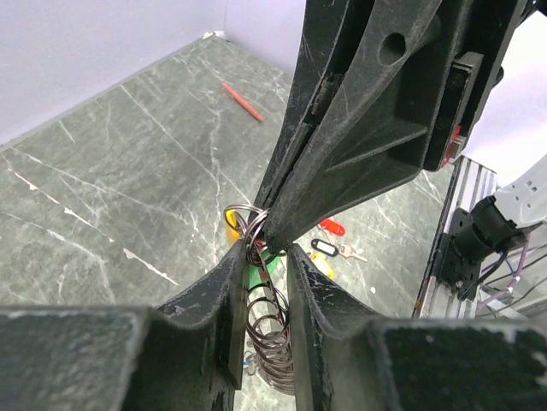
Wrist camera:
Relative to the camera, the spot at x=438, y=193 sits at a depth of 0.73 m.
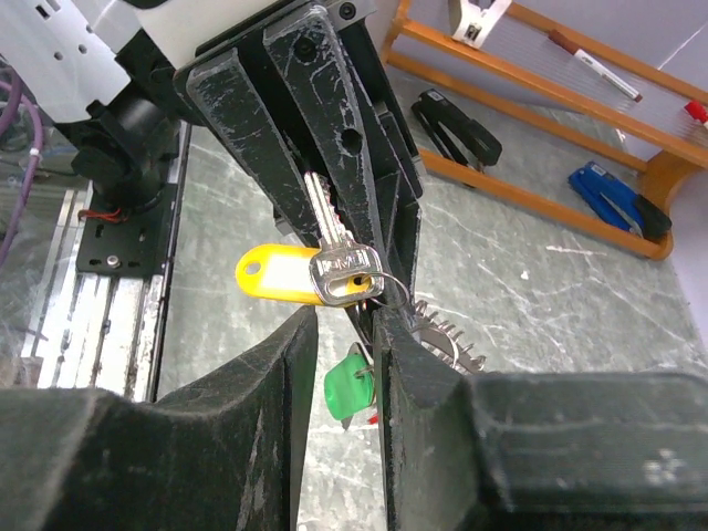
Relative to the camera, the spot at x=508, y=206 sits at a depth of 0.62 m.
